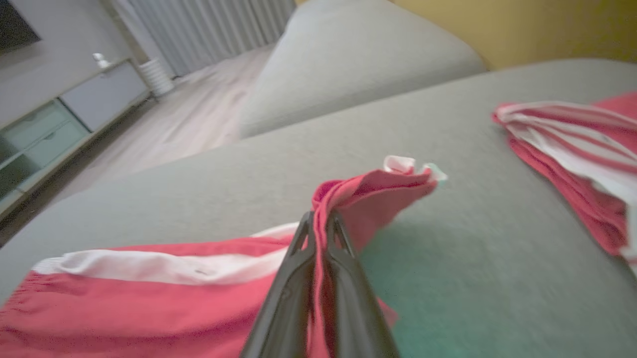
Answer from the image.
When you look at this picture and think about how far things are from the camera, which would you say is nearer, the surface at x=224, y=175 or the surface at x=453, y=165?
the surface at x=453, y=165
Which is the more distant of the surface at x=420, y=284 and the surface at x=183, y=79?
the surface at x=183, y=79
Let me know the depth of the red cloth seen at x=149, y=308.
about 15.6 cm
